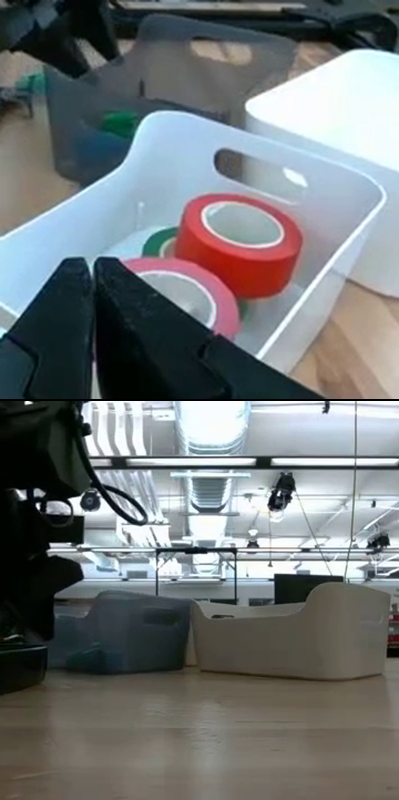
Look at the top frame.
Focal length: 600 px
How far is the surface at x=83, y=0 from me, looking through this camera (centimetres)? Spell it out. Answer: Forty-nine centimetres.
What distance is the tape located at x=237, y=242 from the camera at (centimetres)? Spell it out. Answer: Thirty centimetres.
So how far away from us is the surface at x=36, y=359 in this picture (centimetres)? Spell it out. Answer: Seven centimetres.
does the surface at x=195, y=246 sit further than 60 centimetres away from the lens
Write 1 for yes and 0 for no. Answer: 0
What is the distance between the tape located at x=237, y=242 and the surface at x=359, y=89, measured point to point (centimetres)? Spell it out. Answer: Twenty-six centimetres.
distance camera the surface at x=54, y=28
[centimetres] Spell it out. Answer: Forty-five centimetres.
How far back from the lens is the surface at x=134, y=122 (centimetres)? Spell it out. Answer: Forty-two centimetres.
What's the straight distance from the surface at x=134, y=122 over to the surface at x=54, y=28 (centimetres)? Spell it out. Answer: Eleven centimetres.
